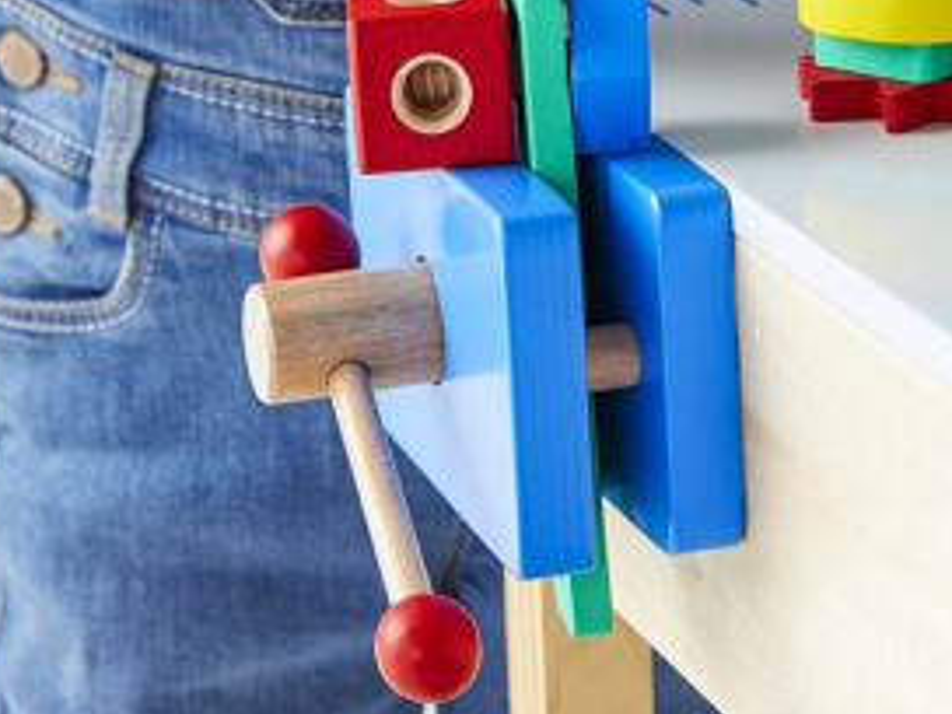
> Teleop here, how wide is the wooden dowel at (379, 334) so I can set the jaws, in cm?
The width of the wooden dowel at (379, 334) is 2.6 cm.
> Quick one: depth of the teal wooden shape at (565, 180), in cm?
From the viewpoint of this photo, the teal wooden shape at (565, 180) is 82.0 cm away.
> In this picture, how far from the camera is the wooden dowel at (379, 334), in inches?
From where the picture was taken, the wooden dowel at (379, 334) is about 32.2 in away.
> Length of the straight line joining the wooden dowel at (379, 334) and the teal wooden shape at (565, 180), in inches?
The distance of the wooden dowel at (379, 334) from the teal wooden shape at (565, 180) is about 2.1 in.
